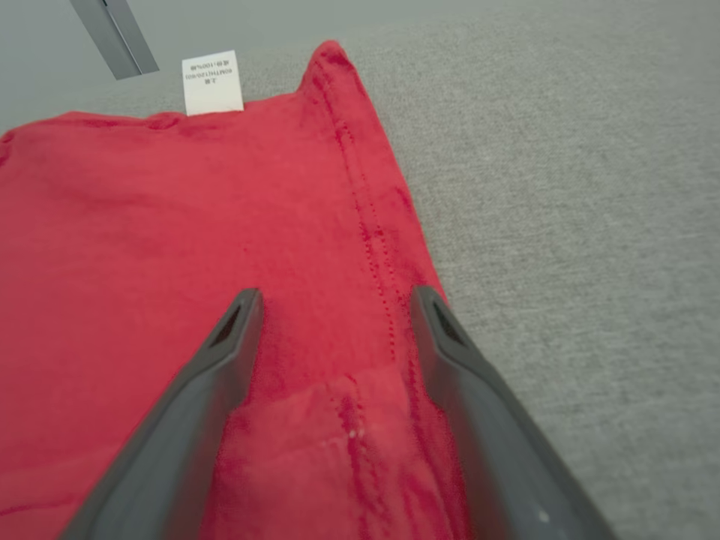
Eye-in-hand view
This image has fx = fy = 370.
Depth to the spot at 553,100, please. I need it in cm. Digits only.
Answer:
16.1
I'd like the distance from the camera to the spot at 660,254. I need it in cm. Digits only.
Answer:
11.0
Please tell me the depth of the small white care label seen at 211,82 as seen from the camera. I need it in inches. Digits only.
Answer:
6.6
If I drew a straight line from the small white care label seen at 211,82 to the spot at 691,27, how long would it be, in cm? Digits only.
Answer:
25.0
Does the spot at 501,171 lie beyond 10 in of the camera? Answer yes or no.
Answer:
no
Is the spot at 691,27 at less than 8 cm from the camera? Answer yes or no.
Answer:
no
